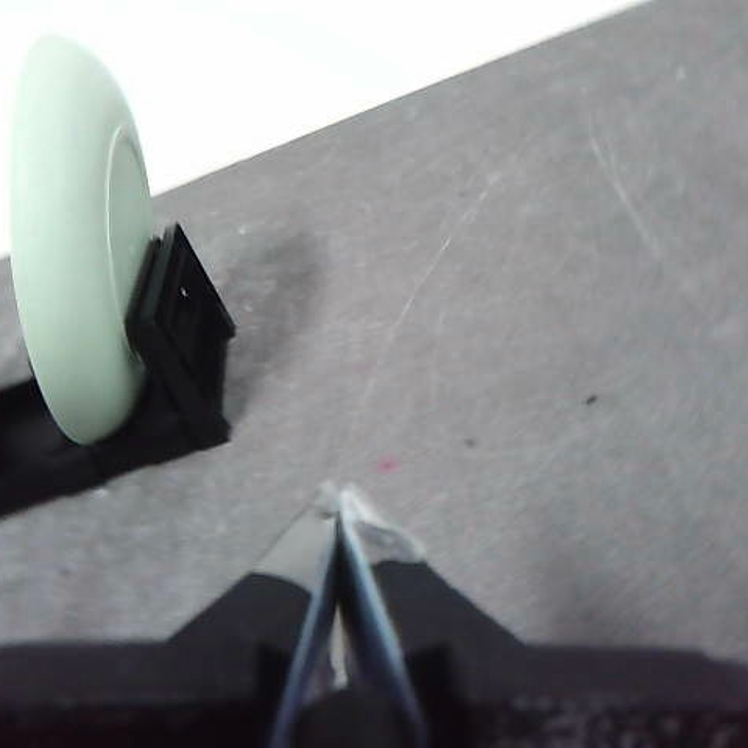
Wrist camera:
The plate seen at x=83, y=217, left or right of the fingertips, and how much? Tell me briefly.
Answer:
10.3cm left, more or less.
Estimate depth: the plate seen at x=83, y=217. Tell me briefly.
Answer:
28.4cm from the camera.
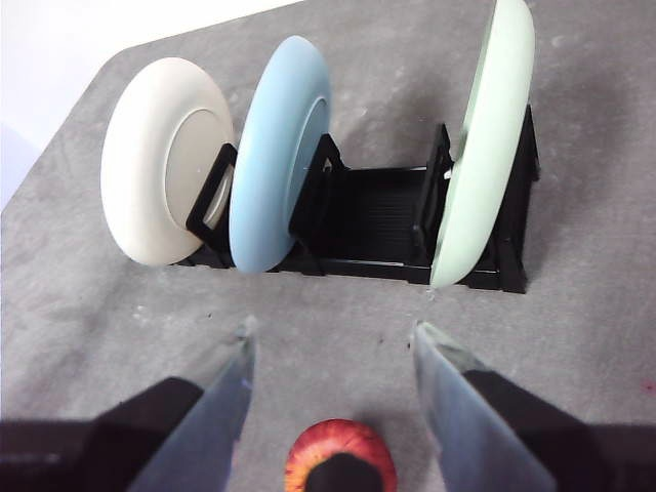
The plate seen at x=169, y=127, left or right of the fingertips, and how much? Tell me briefly.
Answer:
14.0cm left, more or less.
Estimate depth: the plate seen at x=169, y=127. Tell me briefly.
Answer:
39.2cm from the camera.
